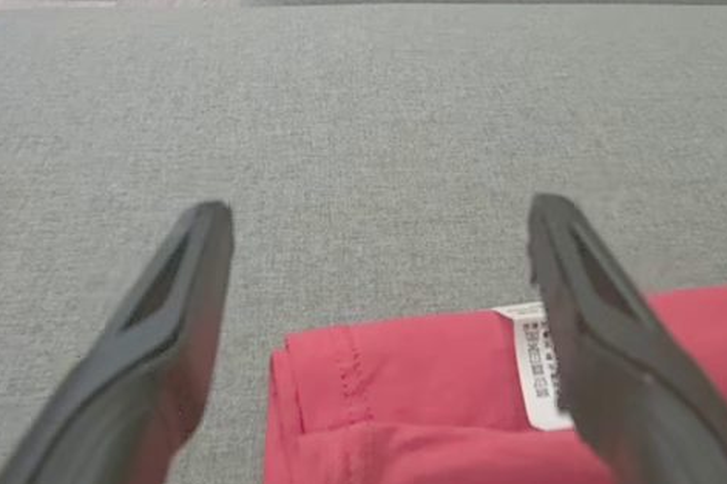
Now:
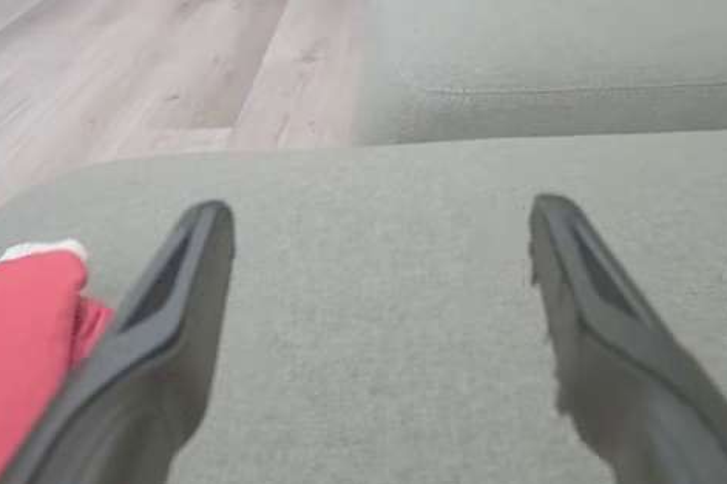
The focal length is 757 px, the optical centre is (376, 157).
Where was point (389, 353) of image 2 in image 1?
[238, 215]
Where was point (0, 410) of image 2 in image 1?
out of view
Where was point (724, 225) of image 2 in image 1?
[607, 91]
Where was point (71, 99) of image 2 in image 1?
out of view
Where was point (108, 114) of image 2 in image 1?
out of view
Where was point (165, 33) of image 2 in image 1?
out of view
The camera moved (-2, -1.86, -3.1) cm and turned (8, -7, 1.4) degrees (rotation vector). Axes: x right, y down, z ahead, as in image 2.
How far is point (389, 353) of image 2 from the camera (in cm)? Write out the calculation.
In image 1: (238, 215)
Lens distortion: small
With the camera's turn undone = (238, 215) rotated by (-8, 7, -1.4) degrees = (333, 324)
Shift in x = 333 - 389 = -56 px
Pixels from centre = 333 - 376 = -43 px
Depth = (focal length × move right - pixels from centre × move ahead) / shift = (757 × (-2) - (-43) × (-3.1)) / (-56) = (-1514 - 133.3) / (-56) = -1647.3 / (-56) = 29.4 cm
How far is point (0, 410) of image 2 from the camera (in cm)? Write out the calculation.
In image 1: out of view, so can't triangulate
Depth ≈ 24.4 cm
